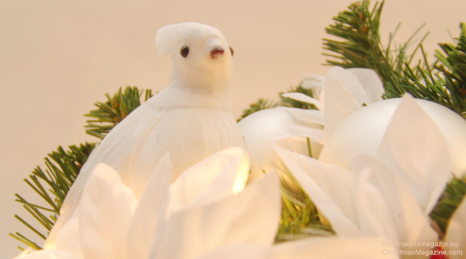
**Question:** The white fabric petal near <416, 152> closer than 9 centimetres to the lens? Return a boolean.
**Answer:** false

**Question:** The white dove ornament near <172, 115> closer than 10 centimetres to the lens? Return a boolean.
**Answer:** false

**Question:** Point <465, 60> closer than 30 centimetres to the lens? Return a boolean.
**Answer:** true

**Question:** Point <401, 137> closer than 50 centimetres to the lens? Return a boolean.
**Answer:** true

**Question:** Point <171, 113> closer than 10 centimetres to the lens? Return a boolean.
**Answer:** false

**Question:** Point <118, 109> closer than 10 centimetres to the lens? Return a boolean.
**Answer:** false

